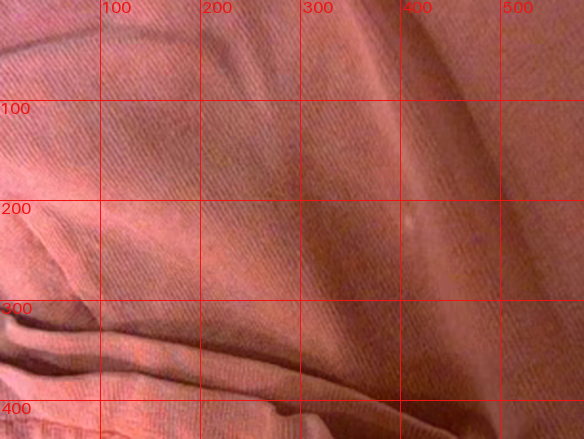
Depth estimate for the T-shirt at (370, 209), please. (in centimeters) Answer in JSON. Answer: {"answer_cm": 11.0}
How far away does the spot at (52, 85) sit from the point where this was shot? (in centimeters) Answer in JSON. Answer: {"answer_cm": 12.1}
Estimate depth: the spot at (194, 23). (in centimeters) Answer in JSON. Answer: {"answer_cm": 11.8}
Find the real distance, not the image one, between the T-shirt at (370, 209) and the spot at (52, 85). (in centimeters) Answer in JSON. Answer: {"answer_cm": 6.1}
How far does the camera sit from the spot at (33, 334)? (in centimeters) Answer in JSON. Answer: {"answer_cm": 13.1}
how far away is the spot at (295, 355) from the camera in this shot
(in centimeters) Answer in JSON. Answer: {"answer_cm": 11.3}
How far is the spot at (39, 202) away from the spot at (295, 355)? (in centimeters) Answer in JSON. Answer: {"answer_cm": 5.7}
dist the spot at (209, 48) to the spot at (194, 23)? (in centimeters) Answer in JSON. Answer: {"answer_cm": 0.5}
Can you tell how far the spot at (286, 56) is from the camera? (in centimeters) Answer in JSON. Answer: {"answer_cm": 11.5}
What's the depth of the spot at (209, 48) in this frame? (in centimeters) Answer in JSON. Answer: {"answer_cm": 11.8}
